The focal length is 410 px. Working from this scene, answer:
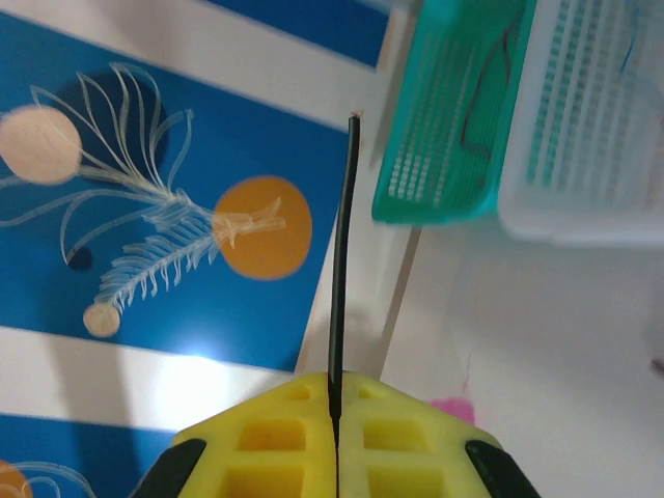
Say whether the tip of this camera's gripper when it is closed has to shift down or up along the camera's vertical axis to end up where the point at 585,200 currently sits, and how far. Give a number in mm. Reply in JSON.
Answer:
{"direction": "up", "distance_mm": 73}

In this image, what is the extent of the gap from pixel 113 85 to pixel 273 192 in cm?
26.8

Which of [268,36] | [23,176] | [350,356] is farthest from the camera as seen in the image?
[350,356]

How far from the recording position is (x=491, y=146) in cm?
53.0

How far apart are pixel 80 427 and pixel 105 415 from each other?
0.038 m

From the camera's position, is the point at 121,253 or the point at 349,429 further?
the point at 121,253

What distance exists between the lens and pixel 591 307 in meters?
0.347

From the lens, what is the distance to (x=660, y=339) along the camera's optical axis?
0.292 meters

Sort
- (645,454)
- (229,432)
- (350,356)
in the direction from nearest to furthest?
(229,432) < (645,454) < (350,356)

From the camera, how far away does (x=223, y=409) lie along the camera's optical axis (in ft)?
2.164

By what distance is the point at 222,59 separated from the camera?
0.603 meters

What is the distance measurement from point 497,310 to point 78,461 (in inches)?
25.13

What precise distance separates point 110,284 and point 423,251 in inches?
18.61

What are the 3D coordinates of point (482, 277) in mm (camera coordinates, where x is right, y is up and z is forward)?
(184, -34, 490)

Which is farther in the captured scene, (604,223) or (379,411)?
(604,223)

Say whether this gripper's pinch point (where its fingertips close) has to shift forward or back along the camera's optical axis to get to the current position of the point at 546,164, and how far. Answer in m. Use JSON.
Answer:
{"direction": "forward", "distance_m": 0.235}

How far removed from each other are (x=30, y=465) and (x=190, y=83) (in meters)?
0.606

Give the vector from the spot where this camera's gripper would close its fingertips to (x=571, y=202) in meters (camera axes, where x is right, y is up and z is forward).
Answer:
(0.193, 0.071, 0.232)

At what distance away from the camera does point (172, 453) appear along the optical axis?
61 mm

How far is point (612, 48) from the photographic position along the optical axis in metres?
0.340

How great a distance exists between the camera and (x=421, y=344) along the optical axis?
57.7 centimetres

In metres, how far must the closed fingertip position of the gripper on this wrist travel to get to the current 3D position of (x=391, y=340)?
0.587

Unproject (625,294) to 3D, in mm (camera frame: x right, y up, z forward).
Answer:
(237, -36, 324)

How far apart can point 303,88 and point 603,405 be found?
0.557 m

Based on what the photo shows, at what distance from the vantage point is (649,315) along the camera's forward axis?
302 millimetres

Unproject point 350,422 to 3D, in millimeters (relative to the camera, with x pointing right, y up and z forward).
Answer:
(3, -30, 70)

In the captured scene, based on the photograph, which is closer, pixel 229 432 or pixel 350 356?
pixel 229 432
